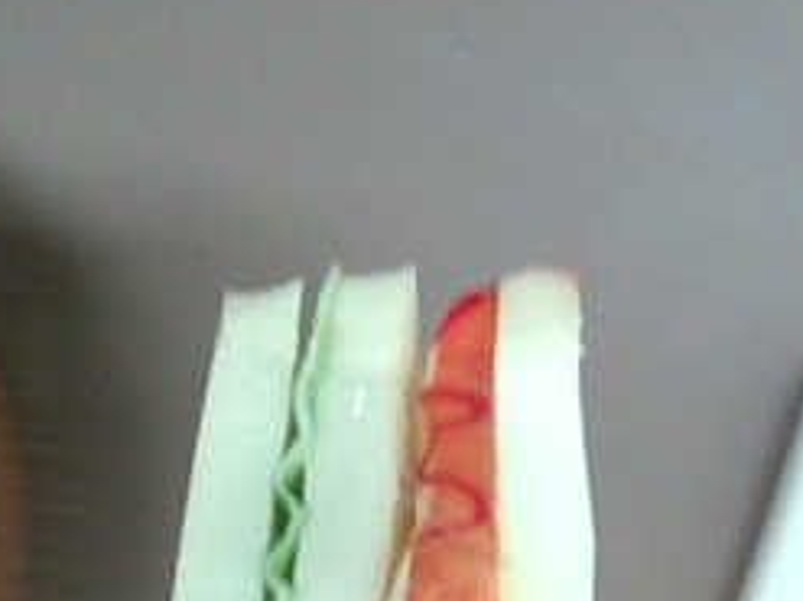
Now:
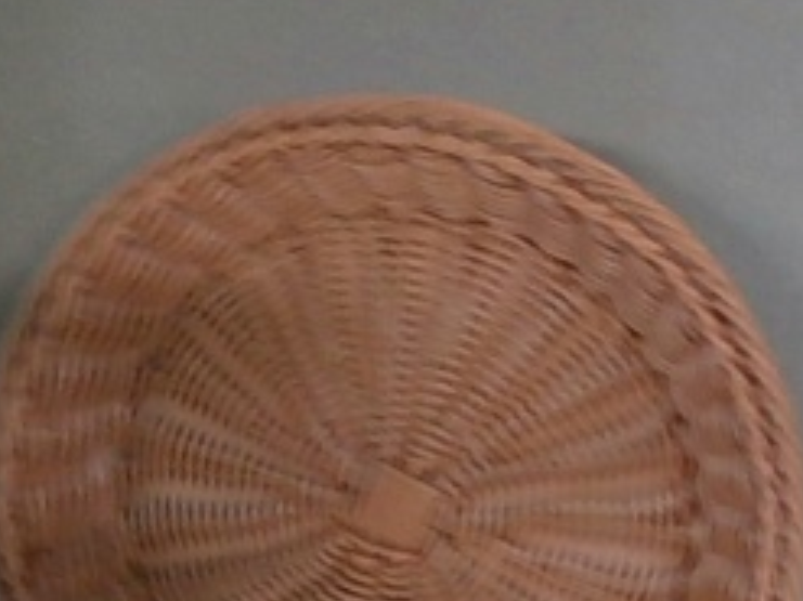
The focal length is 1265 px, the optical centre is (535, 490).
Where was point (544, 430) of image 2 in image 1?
out of view
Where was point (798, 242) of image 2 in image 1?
[55, 194]
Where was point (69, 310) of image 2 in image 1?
out of view
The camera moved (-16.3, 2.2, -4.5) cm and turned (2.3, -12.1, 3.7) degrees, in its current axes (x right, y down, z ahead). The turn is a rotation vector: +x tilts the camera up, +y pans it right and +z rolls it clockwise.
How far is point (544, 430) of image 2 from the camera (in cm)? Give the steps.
In image 1: out of view, so can't triangulate
Depth: about 46.3 cm
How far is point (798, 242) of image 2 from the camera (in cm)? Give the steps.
In image 1: (55, 194)
Lens distortion: small
Without the rotation = (55, 194) rotated by (-2.3, 12.1, -3.7) degrees = (329, 283)
Parallax in x = 329 - 798 = -469 px
Pixels from centre = 329 - 535 = -206 px
Depth = (focal length * move right - pixels from centre * move ahead) / parallax = (1265 * (-16.3) - (-206) * (-4.5)) / (-469) = (-20619.5 - 927) / (-469) = -21546.5 / (-469) = 45.9 cm
